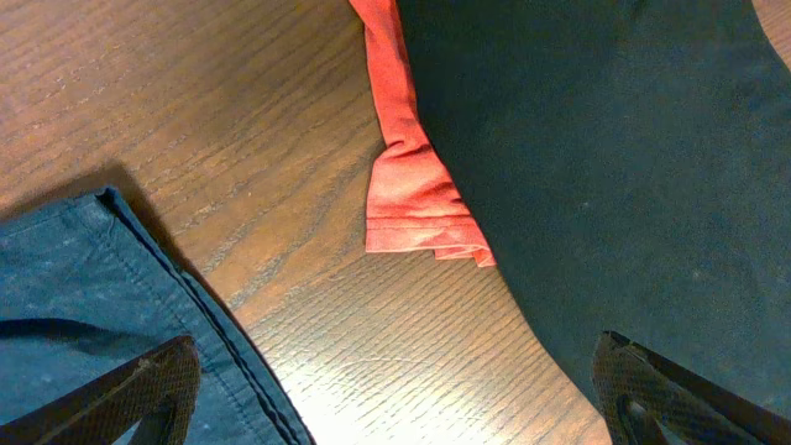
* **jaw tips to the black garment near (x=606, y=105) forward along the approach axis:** 17.5cm
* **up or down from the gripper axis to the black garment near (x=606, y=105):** up
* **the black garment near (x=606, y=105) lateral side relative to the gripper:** right
